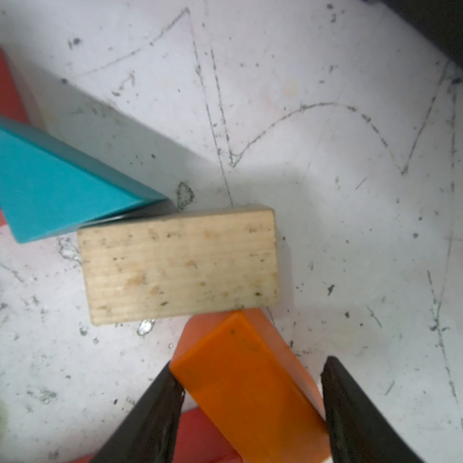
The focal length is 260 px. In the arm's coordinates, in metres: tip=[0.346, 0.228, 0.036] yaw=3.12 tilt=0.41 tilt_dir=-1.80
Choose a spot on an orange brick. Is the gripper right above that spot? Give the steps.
Orange brick: pixel (242, 404)
Spot straight below the gripper: (250, 376)
Error right in the image: about -0.003 m
Error up in the image: about -0.003 m
Image right, in the arm's axes = (cos(yaw), sin(yaw)) = (cos(3.12), sin(3.12)) = (-1.000, 0.022)
Image up, in the arm's axes = (-sin(yaw), cos(yaw)) = (-0.022, -1.000)
Move = error right * image right + error up * image up = -0.003 * (-1.000, 0.022) + (-0.003) * (-0.022, -1.000) = (0.003, 0.003) m
Goal = tip + move = (0.346, 0.228) + (0.003, 0.003) = (0.349, 0.231) m
Distance to move = sqrt(0.003^2 + 0.003^2) = 0.004 m
Lined up (within 0.02 m)? 0.004 < 0.02, so yes
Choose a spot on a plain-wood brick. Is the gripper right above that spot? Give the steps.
Plain-wood brick: pixel (179, 266)
Spot straight below the gripper: (250, 376)
Error right in the image: about -0.023 m
Error up in the image: about 0.041 m
Image right, in the arm's axes = (cos(yaw), sin(yaw)) = (cos(3.12), sin(3.12)) = (-1.000, 0.022)
Image up, in the arm's axes = (-sin(yaw), cos(yaw)) = (-0.022, -1.000)
Move = error right * image right + error up * image up = -0.023 * (-1.000, 0.022) + 0.041 * (-0.022, -1.000) = (0.022, -0.042) m
Goal = tip + move = (0.346, 0.228) + (0.022, -0.042) = (0.368, 0.186) m
Distance to move = sqrt(0.022^2 + (-0.042)^2) = 0.047 m
Lined up (within 0.02 m)? 0.047 >= 0.02, so no
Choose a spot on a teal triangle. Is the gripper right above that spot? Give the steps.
Teal triangle: pixel (49, 180)
Spot straight below the gripper: (250, 376)
Error right in the image: about -0.059 m
Error up in the image: about 0.064 m
Image right, in the arm's axes = (cos(yaw), sin(yaw)) = (cos(3.12), sin(3.12)) = (-1.000, 0.022)
Image up, in the arm's axes = (-sin(yaw), cos(yaw)) = (-0.022, -1.000)
Move = error right * image right + error up * image up = -0.059 * (-1.000, 0.022) + 0.064 * (-0.022, -1.000) = (0.058, -0.065) m
Goal = tip + move = (0.346, 0.228) + (0.058, -0.065) = (0.404, 0.163) m
Distance to move = sqrt(0.058^2 + (-0.065)^2) = 0.087 m
Lined up (within 0.02 m)? 0.087 >= 0.02, so no
